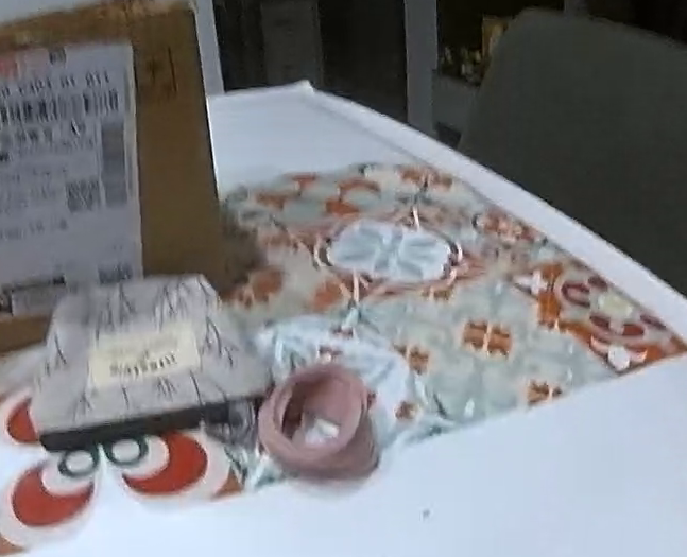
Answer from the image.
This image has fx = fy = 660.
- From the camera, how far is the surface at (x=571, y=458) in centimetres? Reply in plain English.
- 24.1 cm, roughly.
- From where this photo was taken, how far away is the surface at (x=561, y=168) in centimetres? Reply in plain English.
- Close to 52.3 cm.
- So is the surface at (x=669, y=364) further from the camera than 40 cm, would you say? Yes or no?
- no
